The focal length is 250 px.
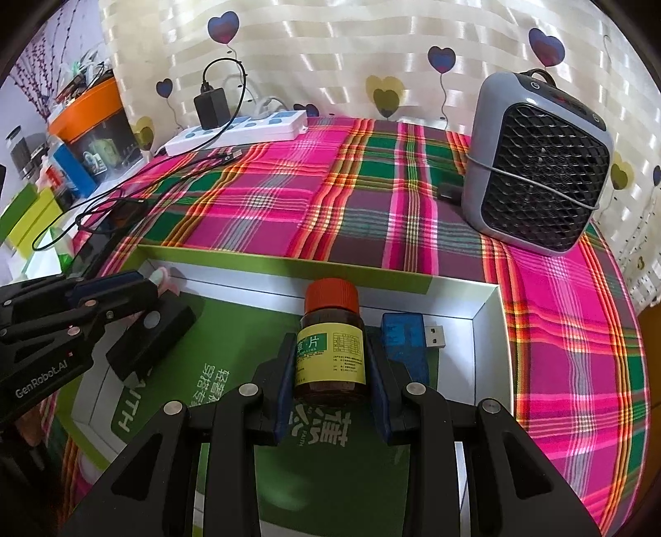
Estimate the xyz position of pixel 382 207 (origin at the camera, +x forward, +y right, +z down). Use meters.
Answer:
(0.200, 0.044, -0.057)

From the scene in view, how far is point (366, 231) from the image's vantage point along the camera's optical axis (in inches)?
7.29

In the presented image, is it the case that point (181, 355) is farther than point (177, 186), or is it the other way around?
point (177, 186)

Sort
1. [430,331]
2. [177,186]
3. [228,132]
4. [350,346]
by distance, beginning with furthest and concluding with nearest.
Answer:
1. [228,132]
2. [177,186]
3. [430,331]
4. [350,346]

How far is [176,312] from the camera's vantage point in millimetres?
128

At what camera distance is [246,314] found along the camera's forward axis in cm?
14.7

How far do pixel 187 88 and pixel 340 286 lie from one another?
21.02 inches

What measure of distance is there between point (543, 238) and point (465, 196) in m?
0.071

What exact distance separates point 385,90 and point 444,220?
27.0 cm

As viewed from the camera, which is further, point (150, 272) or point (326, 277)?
point (150, 272)

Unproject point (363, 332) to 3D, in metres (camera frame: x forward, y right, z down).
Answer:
(0.108, 0.015, 0.024)

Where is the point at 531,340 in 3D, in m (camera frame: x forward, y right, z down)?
(0.119, 0.127, 0.040)

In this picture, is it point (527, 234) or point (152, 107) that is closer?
point (527, 234)

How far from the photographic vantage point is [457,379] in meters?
0.114

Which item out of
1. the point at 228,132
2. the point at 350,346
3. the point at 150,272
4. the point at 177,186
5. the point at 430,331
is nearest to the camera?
the point at 350,346

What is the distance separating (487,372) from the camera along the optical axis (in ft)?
0.331

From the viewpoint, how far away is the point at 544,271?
150 millimetres

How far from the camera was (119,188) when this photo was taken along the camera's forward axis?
1.013 feet

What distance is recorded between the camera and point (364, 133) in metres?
0.313

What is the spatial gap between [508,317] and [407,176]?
0.552 feet

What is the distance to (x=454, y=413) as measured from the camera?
6.5 centimetres

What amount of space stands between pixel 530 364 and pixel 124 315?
23.6 centimetres

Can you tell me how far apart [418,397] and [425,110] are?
1.323 feet
